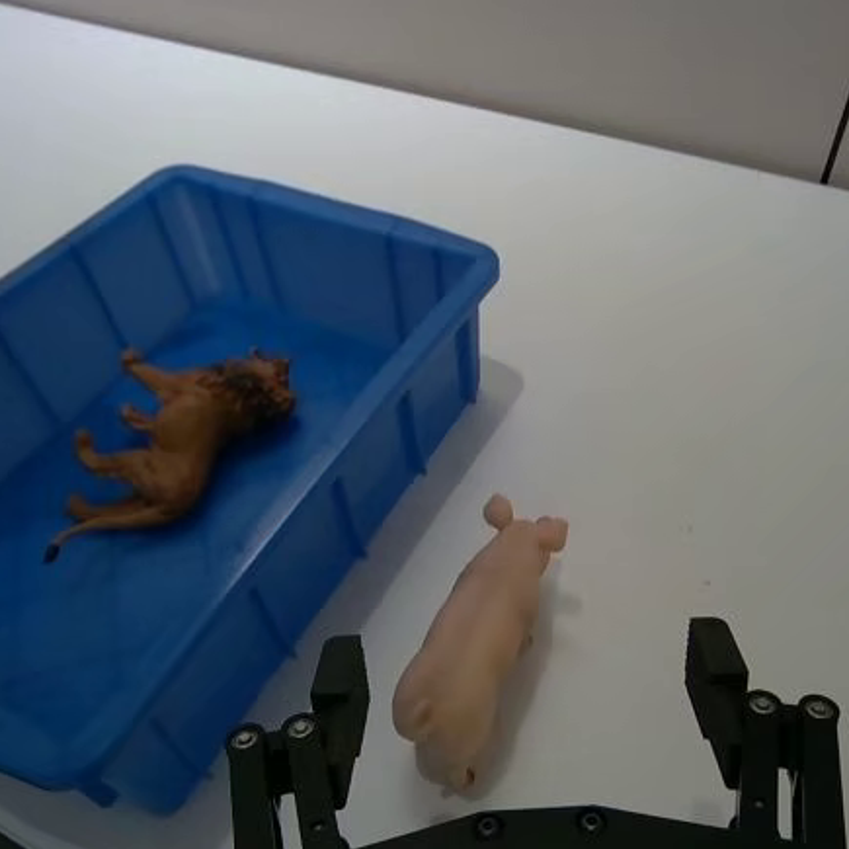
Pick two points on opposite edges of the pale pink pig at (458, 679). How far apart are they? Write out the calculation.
Actual size ≈ 8.9 cm
Endpoints: (425, 767), (520, 517)
Apparent size = √((520 - 425)² + (767 - 517)²) = 267 px
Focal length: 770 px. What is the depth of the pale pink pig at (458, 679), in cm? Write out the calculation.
Depth = focal length × actual size / apparent size = 770 × 8.9 / 267 = 25.7 cm
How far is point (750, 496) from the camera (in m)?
0.33
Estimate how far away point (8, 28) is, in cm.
67.2
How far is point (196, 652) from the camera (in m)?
0.21
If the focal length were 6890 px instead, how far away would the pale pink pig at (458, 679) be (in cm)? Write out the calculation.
Depth = focal length × actual size / apparent size = 6890 × 8.9 / 267 = 229.7 cm
